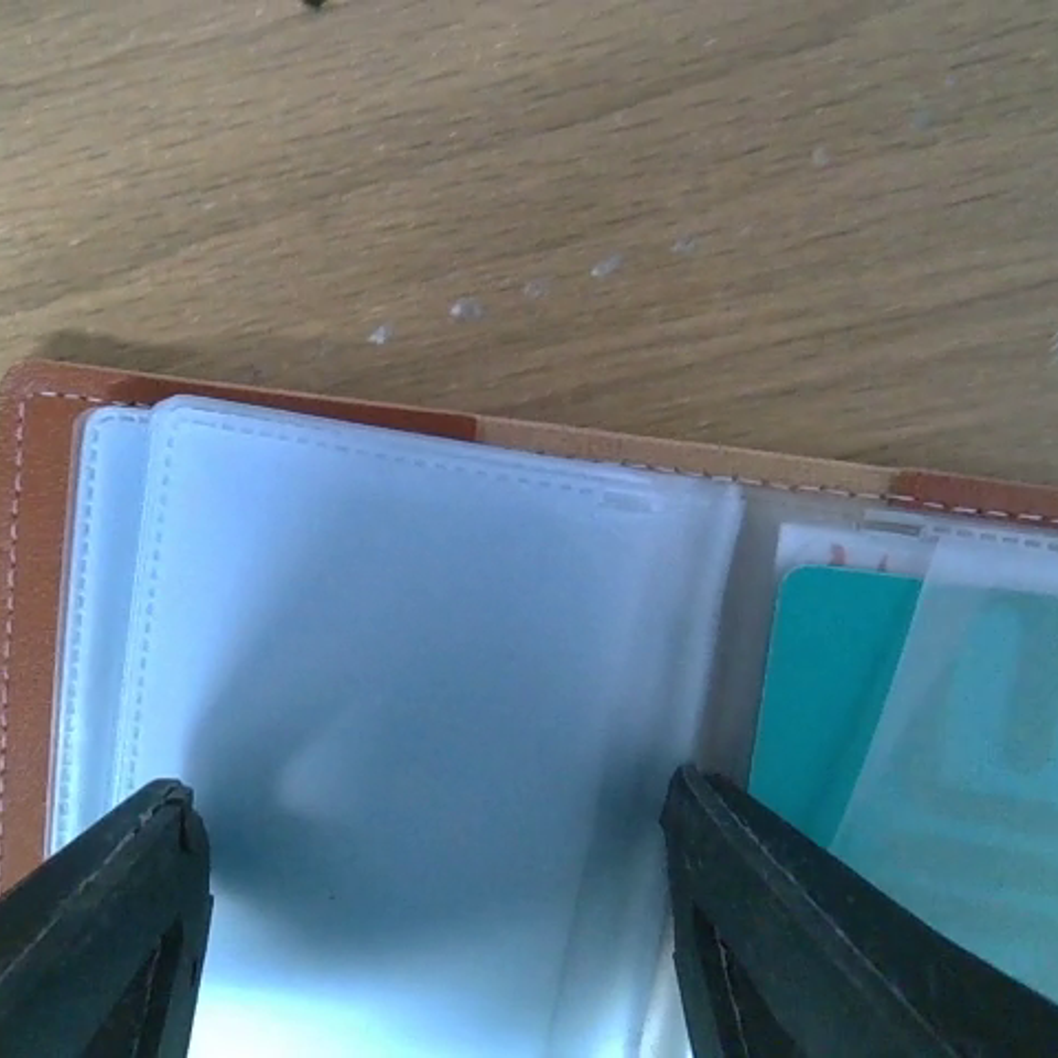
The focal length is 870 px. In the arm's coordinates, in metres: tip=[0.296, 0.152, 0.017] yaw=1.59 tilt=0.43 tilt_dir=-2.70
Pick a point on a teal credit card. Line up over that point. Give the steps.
Teal credit card: pixel (838, 618)
Where the gripper would land: (441, 820)
Error right in the image ≈ 0.042 m
Error up in the image ≈ 0.023 m
Image right, in the arm's axes = (cos(yaw), sin(yaw)) = (cos(1.59), sin(1.59)) = (-0.019, 1.000)
Image up, in the arm's axes = (-sin(yaw), cos(yaw)) = (-1.000, -0.019)
Move = error right × image right + error up × image up = 0.042 × (-0.019, 1.000) + 0.023 × (-1.000, -0.019) = (-0.024, 0.042) m
Target = tip + move = (0.296, 0.152) + (-0.024, 0.042) = (0.272, 0.194) m
Distance to move = √((-0.024)² + 0.042²) = 0.048 m
Lined up before the move (within 0.02 m)? 0.048 ≥ 0.02, so no
